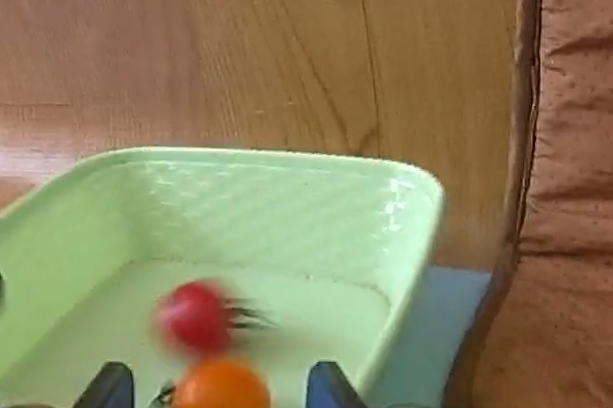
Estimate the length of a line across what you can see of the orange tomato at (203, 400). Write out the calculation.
Actual size ≈ 3.2 cm
Endpoints: (167, 400), (269, 400)
Size in the image = 269 - 167 = 102 px
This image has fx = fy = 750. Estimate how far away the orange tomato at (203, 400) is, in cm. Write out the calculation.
Distance from the camera = focal length * actual size / size in the image = 750 * 3.2 / 102 = 23.5 cm
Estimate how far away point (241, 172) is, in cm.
32.5
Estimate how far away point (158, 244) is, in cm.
34.8
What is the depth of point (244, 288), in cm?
31.7
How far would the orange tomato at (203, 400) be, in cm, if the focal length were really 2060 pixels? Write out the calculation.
Distance from the camera = focal length * actual size / size in the image = 2060 * 3.2 / 102 = 64.6 cm
